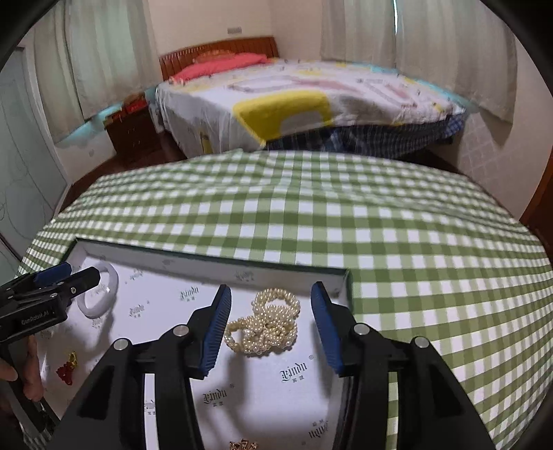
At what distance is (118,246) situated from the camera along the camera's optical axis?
17.7 cm

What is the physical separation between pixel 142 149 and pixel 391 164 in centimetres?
206.2

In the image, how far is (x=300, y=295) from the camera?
15.9cm

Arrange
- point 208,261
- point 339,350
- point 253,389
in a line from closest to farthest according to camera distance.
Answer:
point 339,350, point 253,389, point 208,261

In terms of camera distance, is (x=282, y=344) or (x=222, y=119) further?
(x=222, y=119)

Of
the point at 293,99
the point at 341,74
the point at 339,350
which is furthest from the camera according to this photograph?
the point at 341,74

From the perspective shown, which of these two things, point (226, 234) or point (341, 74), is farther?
point (341, 74)

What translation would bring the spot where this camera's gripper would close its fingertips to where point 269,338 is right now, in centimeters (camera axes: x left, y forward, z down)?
(0.1, -0.4, 2.8)

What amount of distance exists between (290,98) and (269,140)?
10.2cm

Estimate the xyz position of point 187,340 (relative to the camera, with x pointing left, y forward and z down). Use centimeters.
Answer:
(3.2, 7.1, 4.0)

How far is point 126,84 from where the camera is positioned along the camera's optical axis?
1.288 metres

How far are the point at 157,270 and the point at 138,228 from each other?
9.2 cm

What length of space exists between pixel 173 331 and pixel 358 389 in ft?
0.235

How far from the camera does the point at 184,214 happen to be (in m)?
0.238

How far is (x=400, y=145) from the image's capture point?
0.608m

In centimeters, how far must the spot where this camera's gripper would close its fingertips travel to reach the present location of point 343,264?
8.0

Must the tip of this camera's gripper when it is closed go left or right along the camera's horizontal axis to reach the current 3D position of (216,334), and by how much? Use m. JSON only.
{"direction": "left", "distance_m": 0.025}

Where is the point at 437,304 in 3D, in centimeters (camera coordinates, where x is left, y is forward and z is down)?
(-14.7, 13.6, 5.8)

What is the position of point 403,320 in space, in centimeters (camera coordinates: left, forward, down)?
(-10.6, 13.5, 6.6)

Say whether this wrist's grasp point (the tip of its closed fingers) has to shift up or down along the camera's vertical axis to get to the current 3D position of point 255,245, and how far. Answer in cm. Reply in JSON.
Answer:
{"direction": "up", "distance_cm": 2.9}

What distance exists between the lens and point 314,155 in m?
0.333

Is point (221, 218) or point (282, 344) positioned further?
point (221, 218)

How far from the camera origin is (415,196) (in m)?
0.254

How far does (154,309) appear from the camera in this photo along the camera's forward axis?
6.39 inches

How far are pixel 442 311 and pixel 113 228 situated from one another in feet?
1.326

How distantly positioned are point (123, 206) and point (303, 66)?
1.230 meters

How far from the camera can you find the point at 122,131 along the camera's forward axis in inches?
54.68
